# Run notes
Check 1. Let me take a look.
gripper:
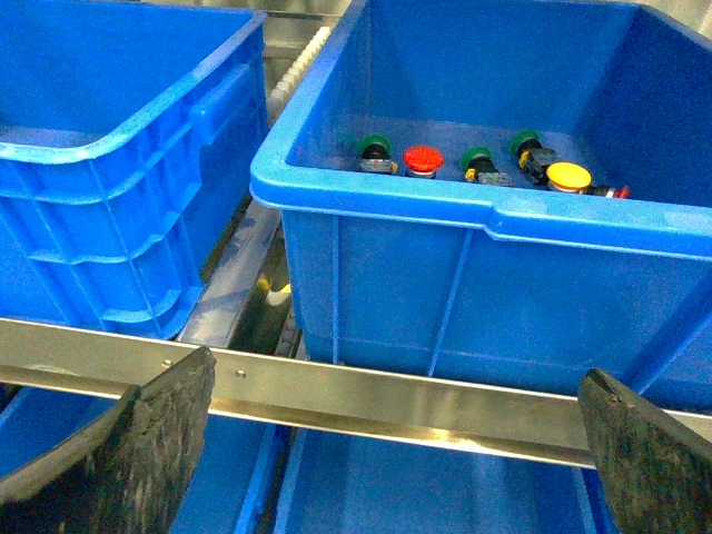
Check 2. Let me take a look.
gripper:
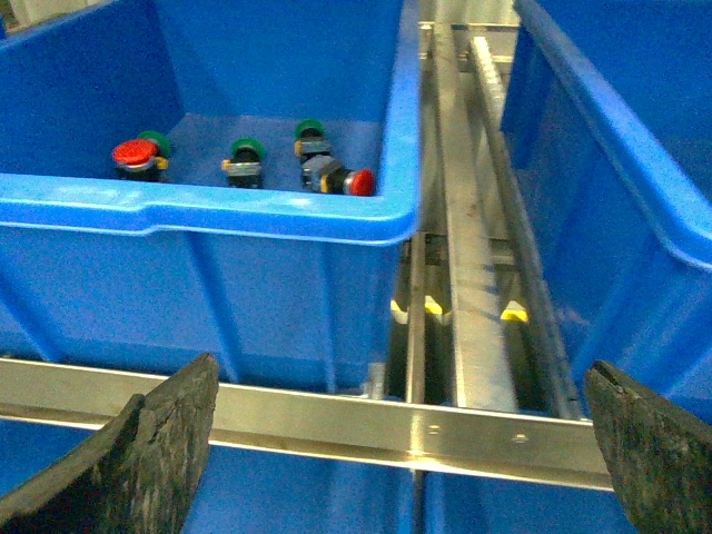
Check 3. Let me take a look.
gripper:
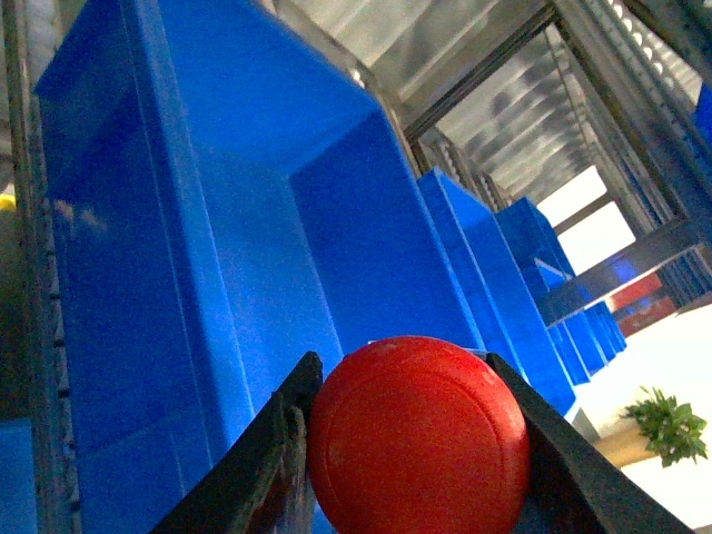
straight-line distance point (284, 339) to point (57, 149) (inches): 10.4
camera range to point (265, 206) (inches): 21.8
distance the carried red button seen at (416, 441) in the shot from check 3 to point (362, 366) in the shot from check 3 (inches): 0.6
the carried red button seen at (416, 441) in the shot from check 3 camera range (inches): 2.8
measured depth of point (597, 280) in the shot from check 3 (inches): 36.6
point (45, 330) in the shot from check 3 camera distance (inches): 12.1
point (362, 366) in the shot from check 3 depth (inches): 3.0
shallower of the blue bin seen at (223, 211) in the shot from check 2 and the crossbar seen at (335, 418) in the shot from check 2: blue bin
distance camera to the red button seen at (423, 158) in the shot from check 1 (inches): 17.7
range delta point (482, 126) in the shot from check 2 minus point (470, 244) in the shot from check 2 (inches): 8.0
